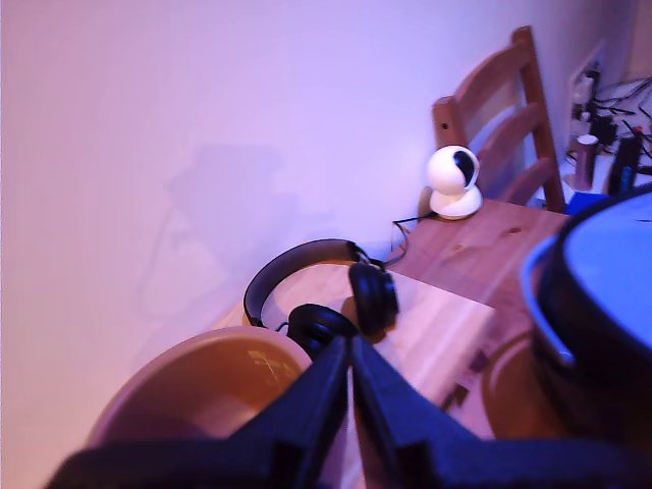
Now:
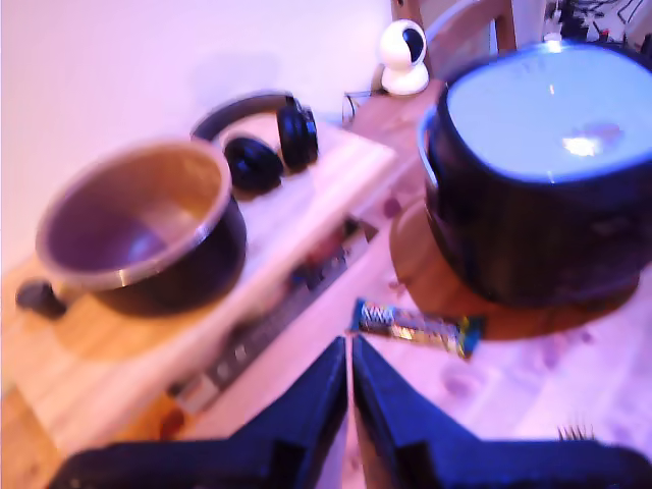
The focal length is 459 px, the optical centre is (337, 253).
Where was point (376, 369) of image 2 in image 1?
on the gripper
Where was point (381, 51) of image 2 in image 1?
[429, 176]
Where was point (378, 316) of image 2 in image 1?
out of view
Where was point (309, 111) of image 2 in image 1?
[374, 264]
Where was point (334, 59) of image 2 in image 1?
[384, 194]
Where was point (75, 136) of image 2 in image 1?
[124, 320]
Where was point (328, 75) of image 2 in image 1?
[379, 211]
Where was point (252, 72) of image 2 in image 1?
[304, 222]
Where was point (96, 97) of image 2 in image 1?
[147, 276]
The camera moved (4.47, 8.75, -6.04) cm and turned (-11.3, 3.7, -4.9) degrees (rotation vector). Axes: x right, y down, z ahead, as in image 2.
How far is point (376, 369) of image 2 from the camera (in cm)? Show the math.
Same point in image 1: it moves with the camera, so can't triangulate
Estimated depth ≈ 10.7 cm
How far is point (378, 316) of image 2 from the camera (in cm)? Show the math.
Same point in image 1: out of view, so can't triangulate
Estimated depth ≈ 56.3 cm
